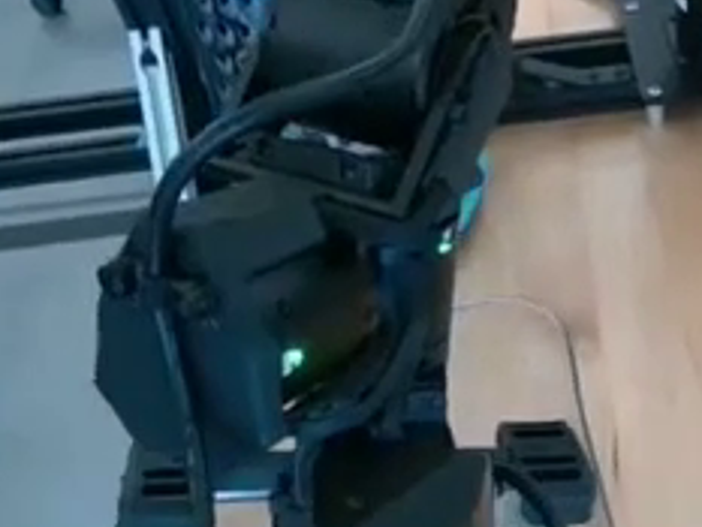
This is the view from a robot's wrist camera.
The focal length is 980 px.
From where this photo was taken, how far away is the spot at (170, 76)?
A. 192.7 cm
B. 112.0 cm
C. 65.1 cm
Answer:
C
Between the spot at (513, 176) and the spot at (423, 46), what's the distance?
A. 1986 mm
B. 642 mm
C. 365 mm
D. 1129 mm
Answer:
C
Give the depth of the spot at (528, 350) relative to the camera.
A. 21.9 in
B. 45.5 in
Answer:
A
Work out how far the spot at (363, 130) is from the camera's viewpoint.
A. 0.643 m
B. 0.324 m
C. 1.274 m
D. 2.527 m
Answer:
B
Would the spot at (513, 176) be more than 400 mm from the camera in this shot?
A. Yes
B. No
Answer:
A
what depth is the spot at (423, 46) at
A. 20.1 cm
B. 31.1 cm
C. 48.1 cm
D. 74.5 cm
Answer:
B
